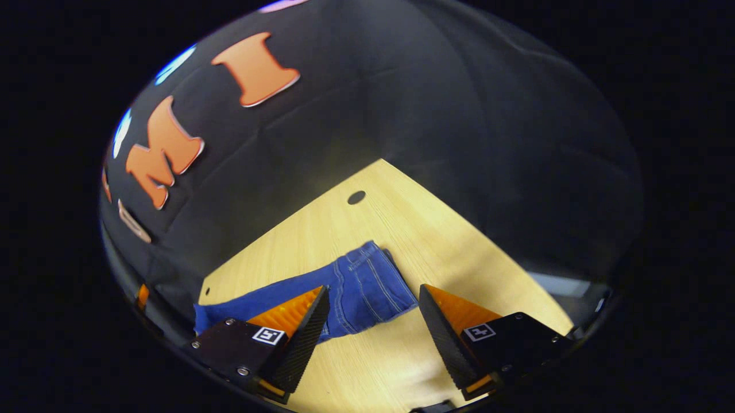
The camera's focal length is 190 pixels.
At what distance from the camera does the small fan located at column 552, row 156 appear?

Small fan not found.

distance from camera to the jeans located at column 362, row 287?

21.6 centimeters.

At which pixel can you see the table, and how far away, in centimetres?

column 437, row 230, 23.8 centimeters

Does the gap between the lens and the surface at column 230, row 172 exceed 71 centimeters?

No.

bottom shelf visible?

No.

